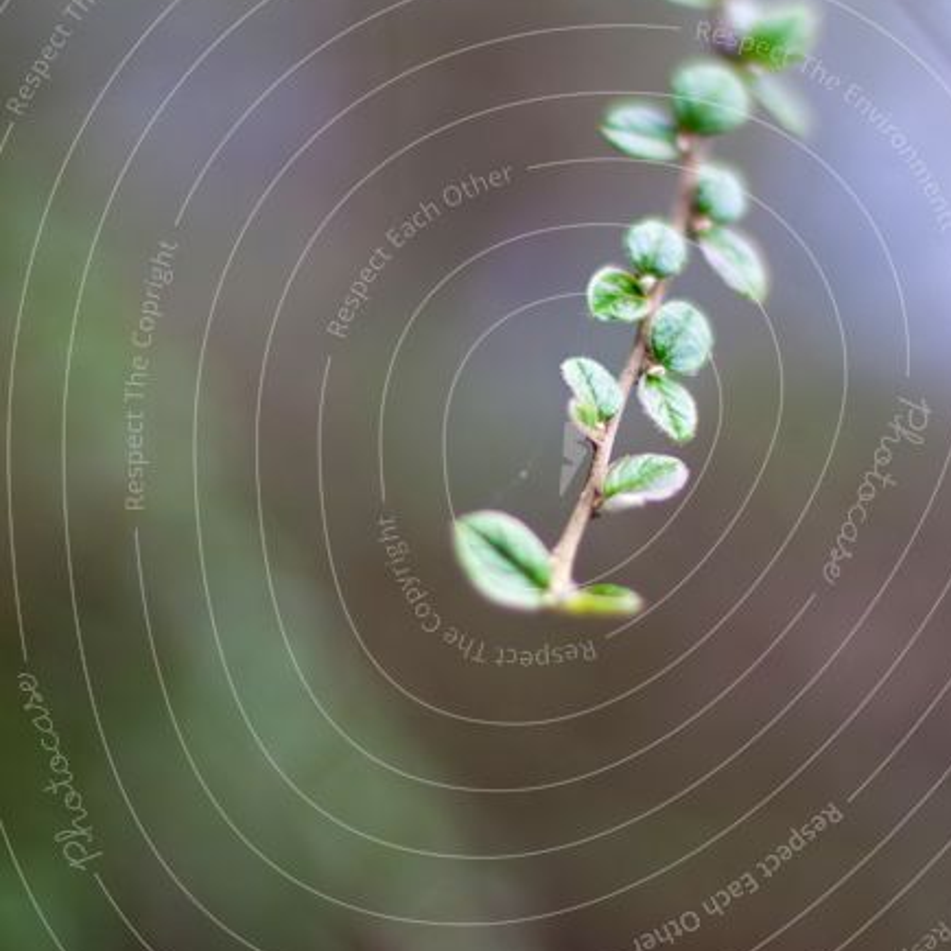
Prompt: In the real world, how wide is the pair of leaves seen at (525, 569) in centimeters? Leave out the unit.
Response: 1.7

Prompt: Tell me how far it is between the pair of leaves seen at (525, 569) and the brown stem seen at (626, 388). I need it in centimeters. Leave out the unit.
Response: 2.4

